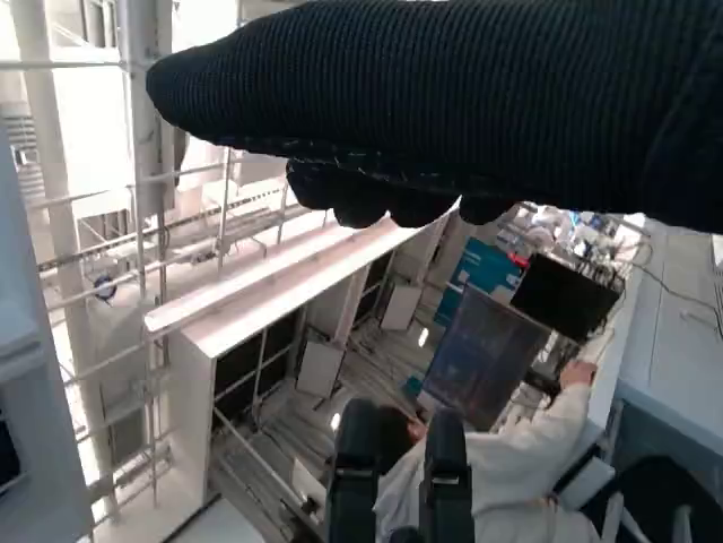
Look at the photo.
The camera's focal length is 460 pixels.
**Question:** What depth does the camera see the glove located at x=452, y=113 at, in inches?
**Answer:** About 2.4 inches

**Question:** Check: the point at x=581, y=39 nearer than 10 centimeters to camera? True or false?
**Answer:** True

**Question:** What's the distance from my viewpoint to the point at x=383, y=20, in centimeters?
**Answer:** About 6.4 centimeters

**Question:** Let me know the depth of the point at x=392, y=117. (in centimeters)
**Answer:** About 6.6 centimeters

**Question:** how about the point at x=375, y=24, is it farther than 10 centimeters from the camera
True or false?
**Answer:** False

